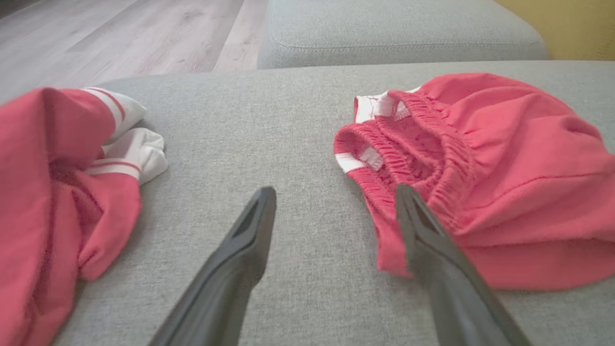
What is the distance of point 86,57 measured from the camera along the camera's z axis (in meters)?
1.358

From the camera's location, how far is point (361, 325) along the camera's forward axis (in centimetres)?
14.0

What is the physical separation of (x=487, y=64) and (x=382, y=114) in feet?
0.781

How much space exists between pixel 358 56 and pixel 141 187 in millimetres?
413

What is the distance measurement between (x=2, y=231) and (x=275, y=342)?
135mm

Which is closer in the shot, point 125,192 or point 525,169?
point 525,169

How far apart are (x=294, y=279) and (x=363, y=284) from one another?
0.117 ft

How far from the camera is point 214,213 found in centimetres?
19.3

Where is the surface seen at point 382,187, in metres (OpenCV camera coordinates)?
(0.043, 0.008, 0.173)

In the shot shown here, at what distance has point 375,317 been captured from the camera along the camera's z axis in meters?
0.141

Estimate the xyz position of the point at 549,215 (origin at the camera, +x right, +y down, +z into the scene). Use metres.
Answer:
(0.113, 0.020, 0.131)

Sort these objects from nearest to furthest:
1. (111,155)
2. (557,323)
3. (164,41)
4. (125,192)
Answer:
(557,323), (125,192), (111,155), (164,41)

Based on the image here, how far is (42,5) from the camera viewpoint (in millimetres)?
2089

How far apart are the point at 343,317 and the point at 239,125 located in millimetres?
178

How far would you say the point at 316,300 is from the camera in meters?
0.150

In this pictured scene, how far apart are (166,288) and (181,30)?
172.1 centimetres

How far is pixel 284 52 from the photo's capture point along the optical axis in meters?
0.523

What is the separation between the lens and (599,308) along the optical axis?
133 millimetres

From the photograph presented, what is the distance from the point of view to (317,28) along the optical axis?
53.0 cm

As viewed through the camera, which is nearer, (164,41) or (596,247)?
(596,247)

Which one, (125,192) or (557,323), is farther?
(125,192)

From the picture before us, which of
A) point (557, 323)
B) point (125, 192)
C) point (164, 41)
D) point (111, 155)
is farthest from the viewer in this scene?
point (164, 41)

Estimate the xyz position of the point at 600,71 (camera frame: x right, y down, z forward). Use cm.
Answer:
(35.3, -12.3, 32.3)
